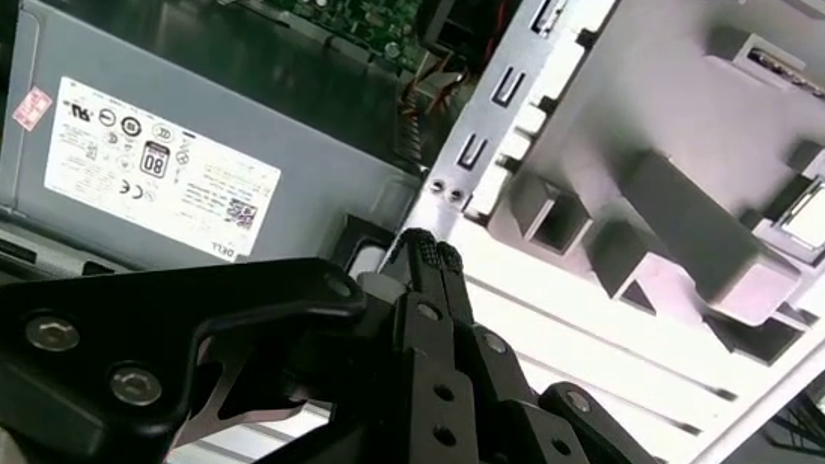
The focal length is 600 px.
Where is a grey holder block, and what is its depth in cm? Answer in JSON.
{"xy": [745, 280], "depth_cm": 23.8}
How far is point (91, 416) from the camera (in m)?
0.068
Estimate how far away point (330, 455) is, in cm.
8.1
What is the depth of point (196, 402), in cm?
9.6
